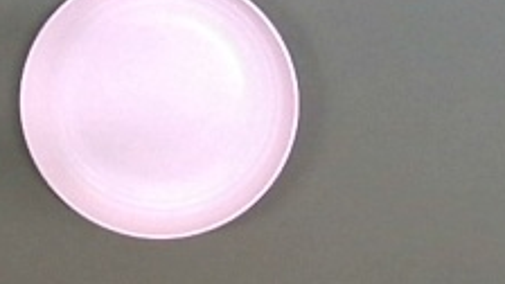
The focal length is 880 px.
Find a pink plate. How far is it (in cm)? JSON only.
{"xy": [156, 102], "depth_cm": 63.5}
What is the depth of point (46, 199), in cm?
65.6
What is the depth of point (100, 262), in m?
0.66
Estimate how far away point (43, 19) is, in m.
0.63
